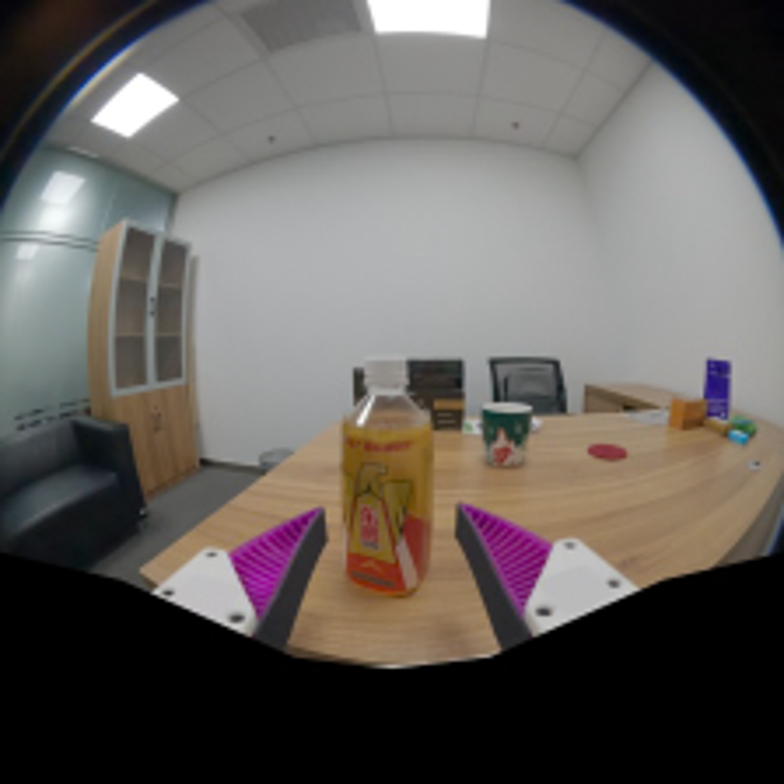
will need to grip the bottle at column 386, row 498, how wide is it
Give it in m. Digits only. 0.059
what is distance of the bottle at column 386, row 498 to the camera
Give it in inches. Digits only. 7.5
